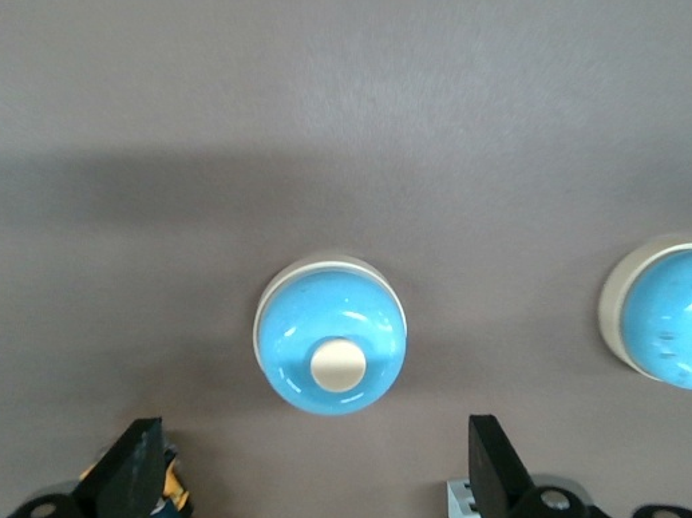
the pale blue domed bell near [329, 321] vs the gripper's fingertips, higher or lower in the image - higher
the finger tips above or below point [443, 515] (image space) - above
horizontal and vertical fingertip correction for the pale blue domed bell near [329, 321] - 0.4 cm to the right, 2.5 cm up
